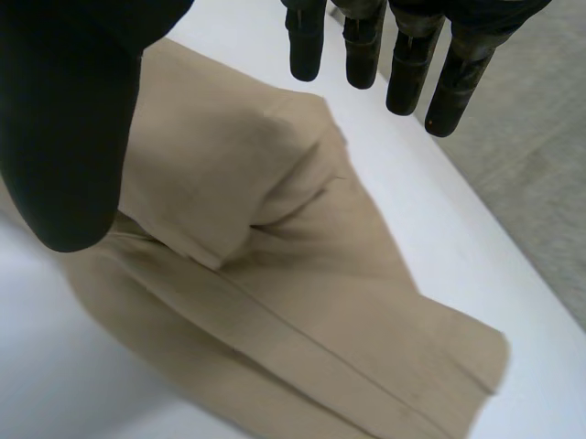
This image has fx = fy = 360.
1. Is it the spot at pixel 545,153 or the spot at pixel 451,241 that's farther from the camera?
spot at pixel 545,153
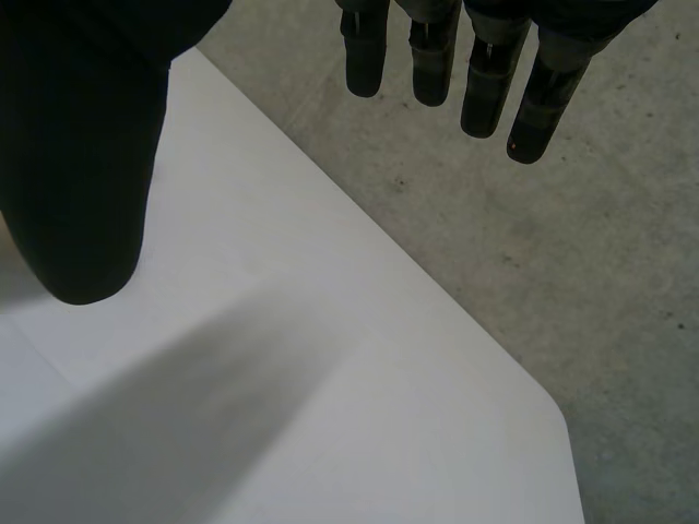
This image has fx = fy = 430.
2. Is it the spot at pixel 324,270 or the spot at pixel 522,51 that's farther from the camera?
spot at pixel 522,51
